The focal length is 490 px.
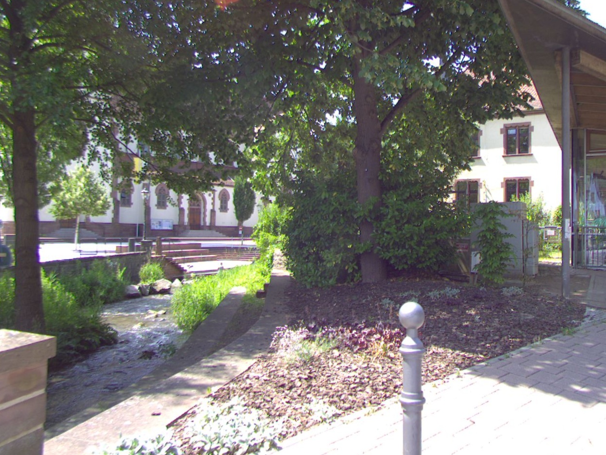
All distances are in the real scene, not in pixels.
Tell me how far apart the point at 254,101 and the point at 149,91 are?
2672 millimetres

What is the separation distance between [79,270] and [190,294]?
829 cm

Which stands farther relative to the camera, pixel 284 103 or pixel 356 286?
pixel 284 103

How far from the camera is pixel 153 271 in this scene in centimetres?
2446

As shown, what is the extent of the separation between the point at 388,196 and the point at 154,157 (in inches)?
316

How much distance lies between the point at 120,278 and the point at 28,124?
38.4 feet

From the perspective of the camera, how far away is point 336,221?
31.7ft

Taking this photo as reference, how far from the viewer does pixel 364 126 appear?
9.92m

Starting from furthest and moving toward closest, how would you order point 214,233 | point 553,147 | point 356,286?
point 214,233, point 553,147, point 356,286

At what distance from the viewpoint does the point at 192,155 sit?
44.8ft

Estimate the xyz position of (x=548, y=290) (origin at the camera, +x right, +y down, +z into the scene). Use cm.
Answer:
(408, 102, 787)

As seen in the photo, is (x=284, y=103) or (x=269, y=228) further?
(x=269, y=228)

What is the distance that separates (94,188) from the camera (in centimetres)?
3489

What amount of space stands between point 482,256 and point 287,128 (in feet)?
24.2

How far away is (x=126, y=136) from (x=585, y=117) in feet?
39.0

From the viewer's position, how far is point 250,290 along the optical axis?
15331 millimetres

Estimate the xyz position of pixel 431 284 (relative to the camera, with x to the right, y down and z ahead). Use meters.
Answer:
(2.30, 0.96, 8.53)

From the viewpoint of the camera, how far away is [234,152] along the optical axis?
13379 mm

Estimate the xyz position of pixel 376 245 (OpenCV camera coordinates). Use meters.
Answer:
(1.49, 0.35, 9.78)

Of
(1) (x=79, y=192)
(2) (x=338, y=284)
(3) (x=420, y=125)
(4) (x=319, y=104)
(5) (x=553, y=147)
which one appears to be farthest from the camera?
(1) (x=79, y=192)

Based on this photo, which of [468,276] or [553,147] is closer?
[468,276]

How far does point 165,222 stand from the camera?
5700 cm

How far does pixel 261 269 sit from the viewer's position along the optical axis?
18.1m
